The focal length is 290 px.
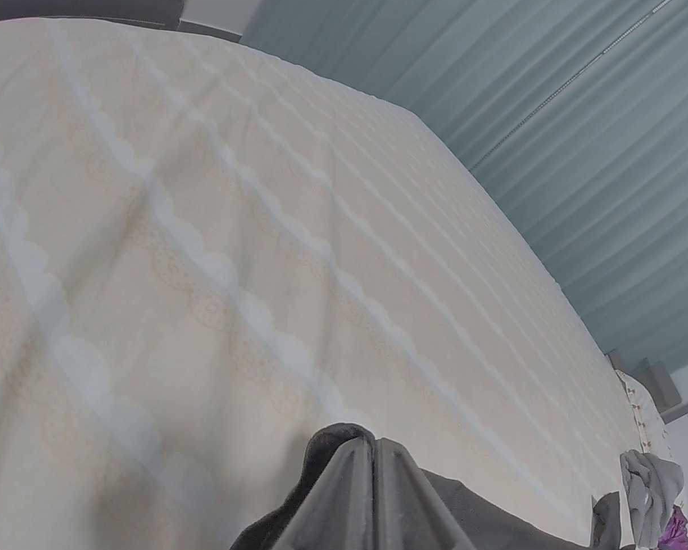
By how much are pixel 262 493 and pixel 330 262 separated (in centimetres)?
14.9

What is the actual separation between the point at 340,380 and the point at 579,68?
5.446ft

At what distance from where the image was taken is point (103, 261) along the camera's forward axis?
11.4 cm

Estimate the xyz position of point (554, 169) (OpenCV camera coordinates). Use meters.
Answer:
(0.975, -0.518, 1.138)

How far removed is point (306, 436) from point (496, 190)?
58.33 inches

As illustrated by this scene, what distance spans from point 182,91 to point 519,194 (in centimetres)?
144.1

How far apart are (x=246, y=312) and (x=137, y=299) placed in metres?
0.052

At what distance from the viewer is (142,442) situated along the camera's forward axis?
0.086 metres

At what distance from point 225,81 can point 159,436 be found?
1.121ft

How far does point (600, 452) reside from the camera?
345 mm

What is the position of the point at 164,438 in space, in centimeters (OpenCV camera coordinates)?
(-6.8, 5.9, 9.1)

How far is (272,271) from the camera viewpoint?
174 millimetres

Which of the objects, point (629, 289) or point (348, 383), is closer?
point (348, 383)

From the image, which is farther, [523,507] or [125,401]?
[523,507]

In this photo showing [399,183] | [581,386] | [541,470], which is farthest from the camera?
[581,386]

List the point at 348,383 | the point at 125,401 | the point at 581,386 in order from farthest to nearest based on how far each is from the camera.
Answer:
the point at 581,386 > the point at 348,383 > the point at 125,401

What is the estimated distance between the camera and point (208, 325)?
129 mm

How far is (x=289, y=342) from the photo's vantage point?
151 millimetres

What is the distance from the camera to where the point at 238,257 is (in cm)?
16.3

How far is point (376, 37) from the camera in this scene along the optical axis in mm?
1363

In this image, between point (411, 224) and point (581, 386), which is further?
point (581, 386)

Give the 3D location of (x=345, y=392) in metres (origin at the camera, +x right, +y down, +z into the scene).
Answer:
(0.000, 0.064, 0.154)

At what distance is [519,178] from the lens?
123.1cm
